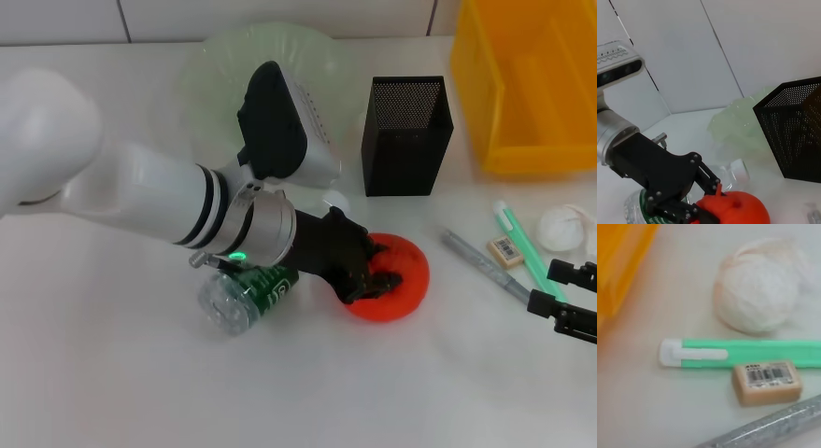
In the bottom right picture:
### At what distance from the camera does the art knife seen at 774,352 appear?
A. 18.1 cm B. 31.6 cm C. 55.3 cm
B

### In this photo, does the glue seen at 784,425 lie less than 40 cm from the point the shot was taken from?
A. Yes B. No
A

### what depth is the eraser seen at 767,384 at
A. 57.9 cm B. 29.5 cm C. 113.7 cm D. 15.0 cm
B

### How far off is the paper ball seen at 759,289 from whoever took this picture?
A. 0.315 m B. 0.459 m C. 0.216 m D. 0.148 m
A

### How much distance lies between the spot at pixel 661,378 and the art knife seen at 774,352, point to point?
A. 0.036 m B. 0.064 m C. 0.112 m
B

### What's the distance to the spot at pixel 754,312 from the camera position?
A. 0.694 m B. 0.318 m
B

